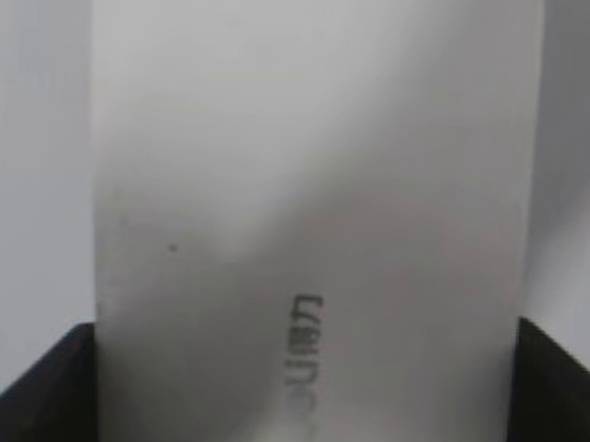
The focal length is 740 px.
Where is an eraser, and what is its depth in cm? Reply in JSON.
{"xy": [311, 260], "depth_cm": 10.2}
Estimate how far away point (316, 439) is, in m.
0.105
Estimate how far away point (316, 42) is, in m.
0.101
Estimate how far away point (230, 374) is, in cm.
10.4
